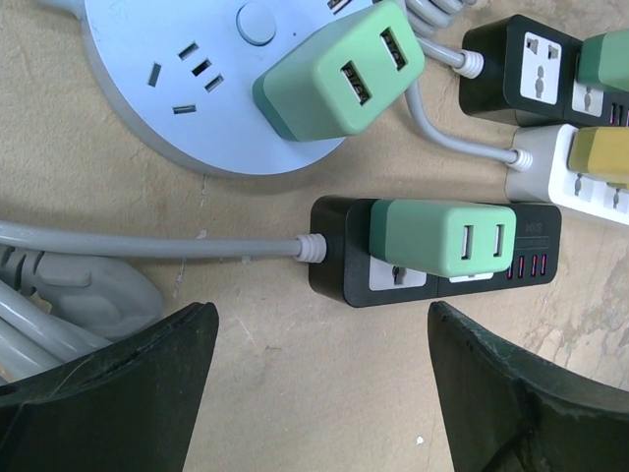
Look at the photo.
Give me the longest visible dimension of the green plug @ (441, 238). (Unit: cm) Return JSON.

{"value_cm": 5.7}

Test: the green plug @ (441, 238) width greater than 6.1 cm? Return JSON.

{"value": false}

Can you tell me which is farther away, the green plug @ (441, 238) or the yellow plug @ (623, 154)? Return JSON.

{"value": "yellow plug"}

